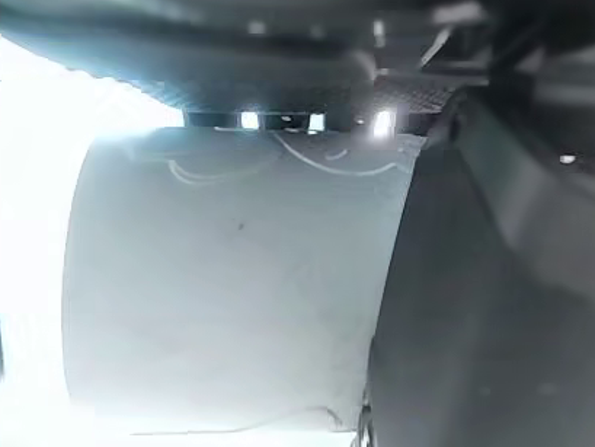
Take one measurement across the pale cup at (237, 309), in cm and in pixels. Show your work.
Real span ≈ 5.6 cm
Edges: (233, 429), (244, 129)
Apparent span = √((244 - 233)² + (429 - 129)²) = 300 px
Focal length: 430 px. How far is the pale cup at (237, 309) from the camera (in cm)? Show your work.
Distance from the camera = focal length × real span / apparent span = 430 × 5.6 / 300 = 8.0 cm
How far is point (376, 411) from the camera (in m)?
0.076
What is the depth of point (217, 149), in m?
0.083
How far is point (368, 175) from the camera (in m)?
0.082
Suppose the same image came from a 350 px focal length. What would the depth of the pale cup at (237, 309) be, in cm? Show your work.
Distance from the camera = focal length × real span / apparent span = 350 × 5.6 / 300 = 6.5 cm
